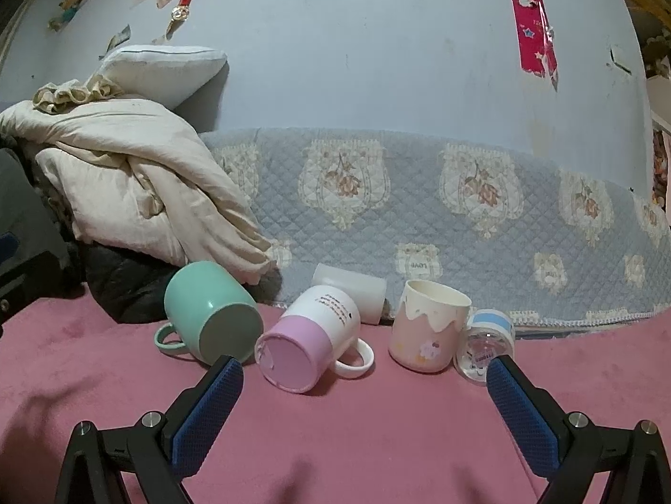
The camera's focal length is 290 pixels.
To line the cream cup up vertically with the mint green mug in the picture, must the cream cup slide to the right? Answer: no
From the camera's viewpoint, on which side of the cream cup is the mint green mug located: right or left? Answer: left
